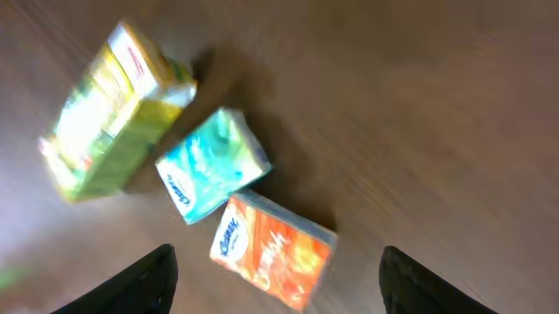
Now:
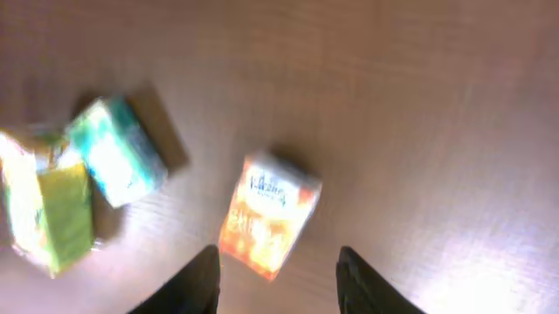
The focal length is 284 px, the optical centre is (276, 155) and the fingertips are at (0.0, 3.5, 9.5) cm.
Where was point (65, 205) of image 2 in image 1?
[134, 138]
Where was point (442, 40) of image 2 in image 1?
out of view
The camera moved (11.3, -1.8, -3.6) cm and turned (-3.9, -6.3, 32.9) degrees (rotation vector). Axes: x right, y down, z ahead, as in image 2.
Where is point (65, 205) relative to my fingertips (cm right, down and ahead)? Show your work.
Match in image 1: (134, 138)
Lens distortion: small
Corrected for the turn = (134, 138) rotated by (3.9, 6.3, -32.9) degrees = (177, 188)
Parallax in x = 177 - 65 = 112 px
Pixels from centre = 177 - 276 = -99 px
Depth = (focal length · move right - pixels from centre · move ahead) / parallax = (284 · 11.3 - (-99) · (-3.6)) / 112 = (3209.2 - 356.4) / 112 = 2852.8 / 112 = 25.5 cm
Right of the camera ≈ -19.3 cm
Down from the camera ≈ 4.5 cm
Offset = (right, down, depth) - fingertips = (-19.3, 4.5, 25.5) - (0.0, 3.5, 9.5) = (-19.3, 1.0, 16.0) cm
Between the fingers? no
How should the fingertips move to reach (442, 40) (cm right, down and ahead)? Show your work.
Match in image 1: out of view, so can't triangulate
Estimated depth ≈ 15.8 cm
Right of the camera = (x - centre x) · depth / focal length = (442 - 276) · 15.8 / 284 = 9.2 cm
Down from the camera = (y - centre y) · depth / focal length = (40 - 155) · 15.8 / 284 = -6.4 cm
Offset = (right, down, depth) - fingertips = (9.2, -6.4, 15.8) - (0.0, 3.5, 9.5) = (9.2, -9.9, 6.3) cm
Between the fingers? no
